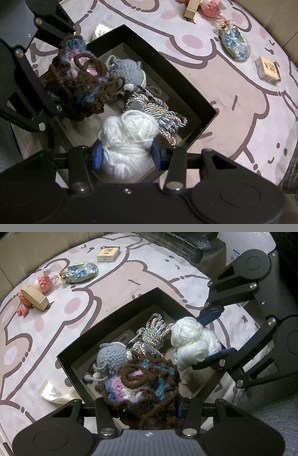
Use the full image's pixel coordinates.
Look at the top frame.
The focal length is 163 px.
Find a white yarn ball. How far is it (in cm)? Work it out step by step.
Location: (127, 140)
Endpoints: (98, 135), (148, 151)
Size in pixels = √((148 − 98)² + (151 − 135)²) = 52 px
True size ≈ 4.5 cm
Distance from the camera = focal length × true size / size in pixels = 163 × 4.5 / 52 = 14.1 cm
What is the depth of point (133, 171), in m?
0.13
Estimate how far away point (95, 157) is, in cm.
10.6
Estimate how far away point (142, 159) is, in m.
0.13
